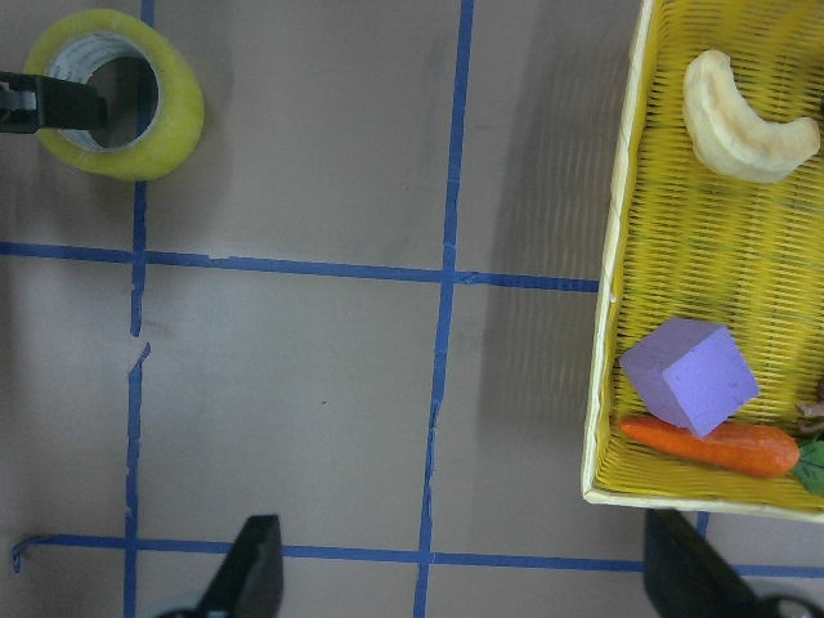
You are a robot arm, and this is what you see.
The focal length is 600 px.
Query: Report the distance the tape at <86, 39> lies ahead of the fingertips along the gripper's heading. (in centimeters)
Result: 27.2 centimeters.
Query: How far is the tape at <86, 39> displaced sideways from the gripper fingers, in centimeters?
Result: Left by 24.1 centimeters.
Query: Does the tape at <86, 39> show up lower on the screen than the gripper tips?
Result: No.
